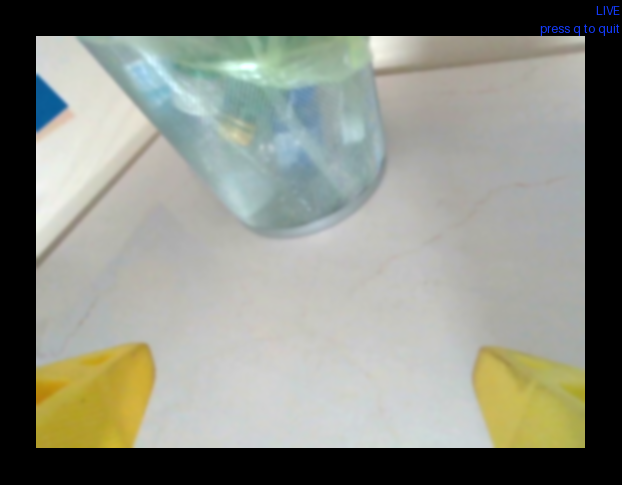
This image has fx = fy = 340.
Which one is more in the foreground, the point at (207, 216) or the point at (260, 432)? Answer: The point at (260, 432)
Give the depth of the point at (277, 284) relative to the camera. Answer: 35cm
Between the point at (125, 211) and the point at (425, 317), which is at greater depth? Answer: The point at (125, 211)
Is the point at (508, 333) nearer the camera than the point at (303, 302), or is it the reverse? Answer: The point at (508, 333)
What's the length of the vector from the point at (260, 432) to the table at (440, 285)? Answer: 19cm
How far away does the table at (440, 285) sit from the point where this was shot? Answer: 29cm
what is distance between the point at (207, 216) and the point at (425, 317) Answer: 32cm
